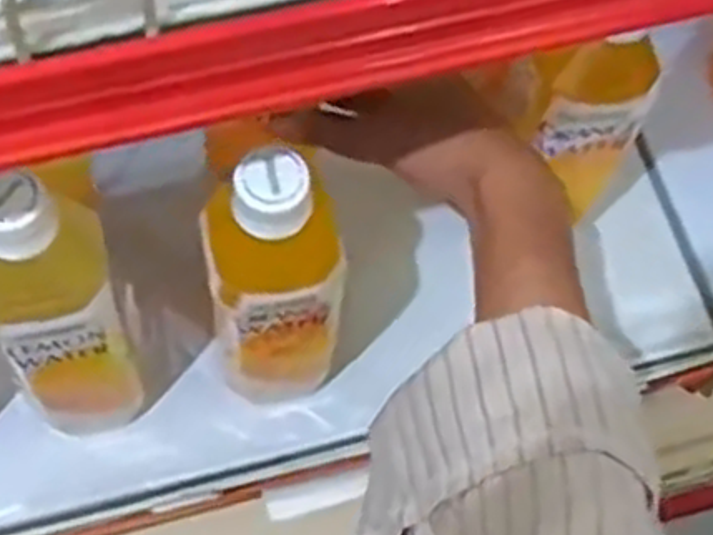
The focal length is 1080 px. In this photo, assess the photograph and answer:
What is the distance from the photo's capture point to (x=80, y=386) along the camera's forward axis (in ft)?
1.754

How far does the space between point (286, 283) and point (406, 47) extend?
0.126 meters

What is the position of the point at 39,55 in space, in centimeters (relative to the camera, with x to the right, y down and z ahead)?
(-9.6, -6.4, 32.9)

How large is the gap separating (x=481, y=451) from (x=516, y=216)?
0.359 feet

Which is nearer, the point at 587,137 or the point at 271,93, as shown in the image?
the point at 271,93

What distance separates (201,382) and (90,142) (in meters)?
0.267

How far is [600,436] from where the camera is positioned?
0.360 m

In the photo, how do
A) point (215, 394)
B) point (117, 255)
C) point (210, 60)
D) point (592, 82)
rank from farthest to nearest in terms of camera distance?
point (117, 255) → point (215, 394) → point (592, 82) → point (210, 60)

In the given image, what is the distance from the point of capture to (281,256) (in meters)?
0.459

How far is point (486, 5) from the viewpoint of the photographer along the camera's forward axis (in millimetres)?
376

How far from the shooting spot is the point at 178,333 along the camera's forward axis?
614 millimetres

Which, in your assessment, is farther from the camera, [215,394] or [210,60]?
[215,394]

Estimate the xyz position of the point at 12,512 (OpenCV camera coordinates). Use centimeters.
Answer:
(-18.4, 13.1, 55.9)

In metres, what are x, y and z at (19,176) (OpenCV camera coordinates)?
(-0.129, -0.034, 0.410)

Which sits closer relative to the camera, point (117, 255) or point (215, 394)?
point (215, 394)

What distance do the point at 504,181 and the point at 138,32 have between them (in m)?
0.174

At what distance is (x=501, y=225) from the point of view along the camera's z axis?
43.3 centimetres

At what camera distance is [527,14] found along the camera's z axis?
38.2cm

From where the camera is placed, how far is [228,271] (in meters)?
0.458

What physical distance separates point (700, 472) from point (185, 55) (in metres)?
0.729

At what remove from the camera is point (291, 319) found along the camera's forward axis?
48.1 centimetres

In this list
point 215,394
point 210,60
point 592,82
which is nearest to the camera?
point 210,60

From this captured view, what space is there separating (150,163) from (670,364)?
1.067 ft
